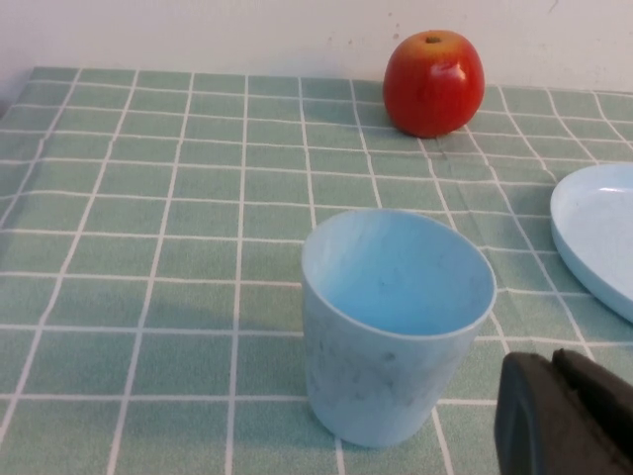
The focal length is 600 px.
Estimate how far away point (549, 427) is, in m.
0.085
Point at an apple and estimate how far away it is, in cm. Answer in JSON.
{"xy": [434, 81], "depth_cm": 45.6}
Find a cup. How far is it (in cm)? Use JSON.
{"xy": [395, 321], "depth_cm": 28.5}
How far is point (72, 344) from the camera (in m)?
0.292
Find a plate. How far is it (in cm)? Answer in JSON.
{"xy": [602, 238], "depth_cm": 40.0}
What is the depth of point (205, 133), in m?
0.464
